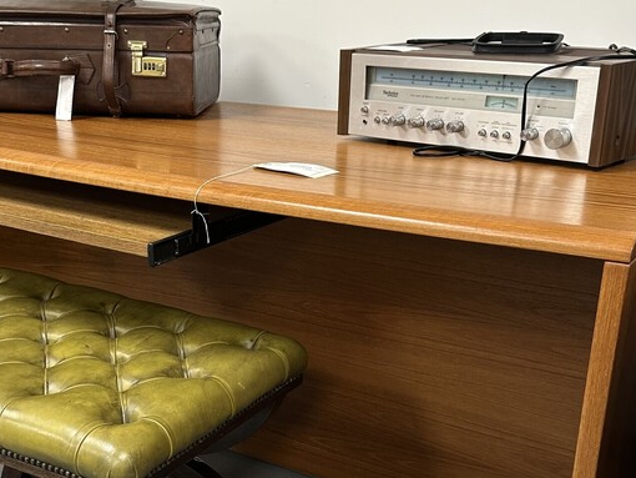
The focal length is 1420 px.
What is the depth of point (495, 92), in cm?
172.3
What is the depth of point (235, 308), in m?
2.267
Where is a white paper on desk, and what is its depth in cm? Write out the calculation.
Location: (296, 169)
Edges: (253, 165), (338, 171)
Apparent span = √((338 - 253)² + (171 - 165)²) = 85 px
Real span ≈ 10.1 cm
Depth = focal length × real span / apparent span = 1420 × 10.1 / 85 = 168.7 cm
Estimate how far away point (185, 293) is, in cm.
232.0
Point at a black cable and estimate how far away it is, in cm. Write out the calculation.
Location: (523, 107)
Edges: (413, 155), (627, 48)
Apparent span = √((627 - 413)² + (155 - 48)²) = 239 px
Real span ≈ 30.3 cm
Depth = focal length × real span / apparent span = 1420 × 30.3 / 239 = 180.0 cm
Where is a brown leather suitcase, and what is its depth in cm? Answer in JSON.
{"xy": [51, 50], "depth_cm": 208.3}
